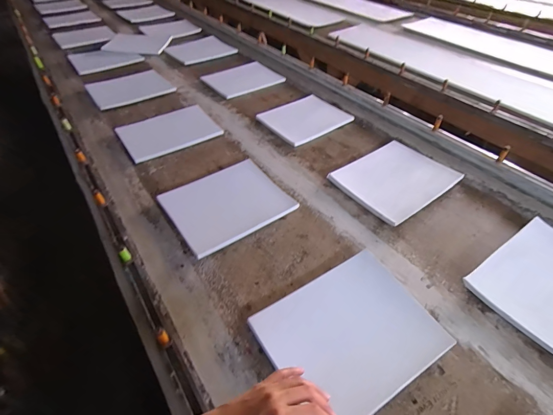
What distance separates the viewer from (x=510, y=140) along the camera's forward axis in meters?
1.07

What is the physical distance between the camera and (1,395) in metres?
0.81

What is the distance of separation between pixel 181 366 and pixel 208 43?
1.44 metres

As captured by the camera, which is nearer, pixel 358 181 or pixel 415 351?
pixel 415 351

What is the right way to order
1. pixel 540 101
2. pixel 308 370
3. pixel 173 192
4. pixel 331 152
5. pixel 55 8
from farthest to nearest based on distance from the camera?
1. pixel 55 8
2. pixel 540 101
3. pixel 331 152
4. pixel 173 192
5. pixel 308 370

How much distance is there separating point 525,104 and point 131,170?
1.46 metres

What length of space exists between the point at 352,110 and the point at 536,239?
64.7cm

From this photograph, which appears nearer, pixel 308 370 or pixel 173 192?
pixel 308 370

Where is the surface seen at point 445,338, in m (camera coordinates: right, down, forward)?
(0.275, 0.214, 0.493)

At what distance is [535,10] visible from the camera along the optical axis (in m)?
1.92

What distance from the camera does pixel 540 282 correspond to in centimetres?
56.3

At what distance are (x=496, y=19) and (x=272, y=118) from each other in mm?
1748

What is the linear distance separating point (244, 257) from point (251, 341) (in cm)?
17.0

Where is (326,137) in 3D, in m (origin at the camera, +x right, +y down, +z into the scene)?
(0.154, -0.213, 0.925)

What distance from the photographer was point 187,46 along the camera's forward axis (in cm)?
144.3

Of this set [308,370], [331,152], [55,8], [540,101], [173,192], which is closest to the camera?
[308,370]

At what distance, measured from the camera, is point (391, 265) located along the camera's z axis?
61.1 cm

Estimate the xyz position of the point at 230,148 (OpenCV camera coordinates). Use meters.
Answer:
(-0.136, -0.175, 0.897)

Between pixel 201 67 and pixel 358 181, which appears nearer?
pixel 358 181

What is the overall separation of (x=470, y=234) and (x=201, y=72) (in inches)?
44.83

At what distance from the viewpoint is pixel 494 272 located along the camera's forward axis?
22.74 inches

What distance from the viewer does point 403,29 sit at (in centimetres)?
178.8

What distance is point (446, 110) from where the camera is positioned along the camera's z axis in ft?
4.09
